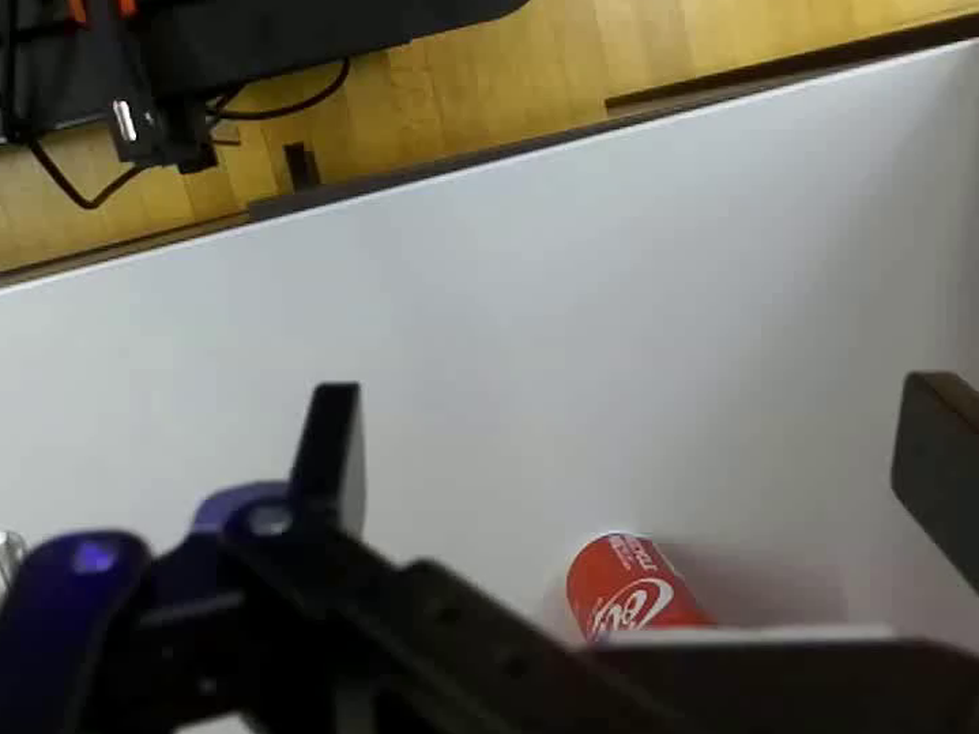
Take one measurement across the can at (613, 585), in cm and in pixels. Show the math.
Physical span: about 5.4 cm
Edges: (566, 591), (680, 577)
Span in pixels = sqrt((680 - 566)^2 + (591 - 577)^2) = 115 px
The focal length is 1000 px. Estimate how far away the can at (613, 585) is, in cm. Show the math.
Depth = focal length * physical span / span in pixels = 1000 * 5.4 / 115 = 47.0 cm
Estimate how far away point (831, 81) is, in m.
0.483
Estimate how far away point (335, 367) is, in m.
0.480
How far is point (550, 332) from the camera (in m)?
0.488
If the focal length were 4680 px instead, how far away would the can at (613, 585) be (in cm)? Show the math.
Depth = focal length * physical span / span in pixels = 4680 * 5.4 / 115 = 219.8 cm
